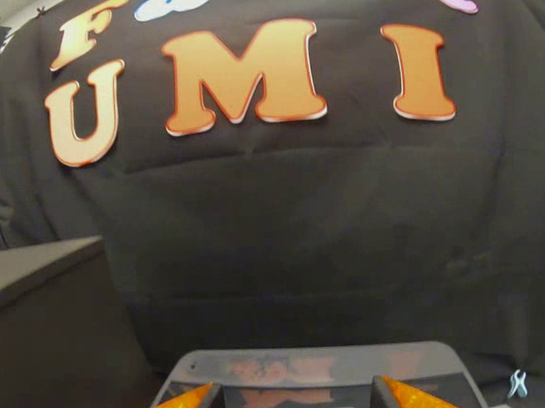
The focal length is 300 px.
how far away is the small pale blue clip at [517, 382] from the camera in this shot
[cm]
67.0 cm
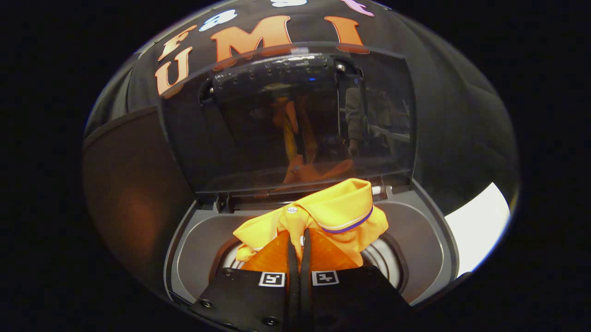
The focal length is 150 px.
how far away is the spot at [400, 126] from the camera in this shot
[cm]
21.9 cm
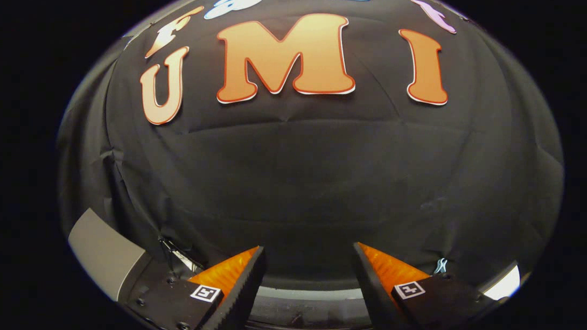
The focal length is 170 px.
how far away is the spot at [320, 264] from the camera in this shot
[cm]
61.9 cm
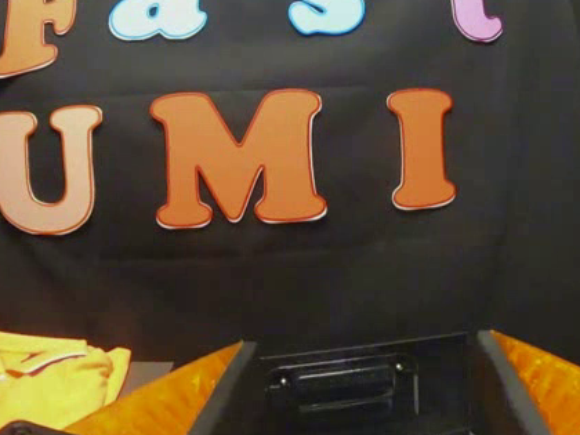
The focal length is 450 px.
how far away is the spot at [513, 213] from the camera in this shot
[cm]
103.9 cm
